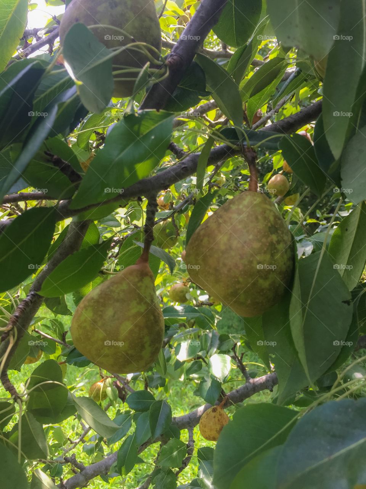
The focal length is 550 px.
| the green leaf at 319,313 grip opening | 39 millimetres |
| farther from viewpoint the unripe small pear at 212,423 vs the pear stem at 149,226 | the unripe small pear |
| the unripe small pear at 212,423 length | 42 millimetres |
| the pear at 243,255 distance from viewpoint | 334 millimetres |
| the pear at 243,255 span across | 67 millimetres |
| depth at the green leaf at 319,313 | 349 millimetres |
| measured distance the pear at 243,255 to the green leaf at 319,313 | 65 millimetres |
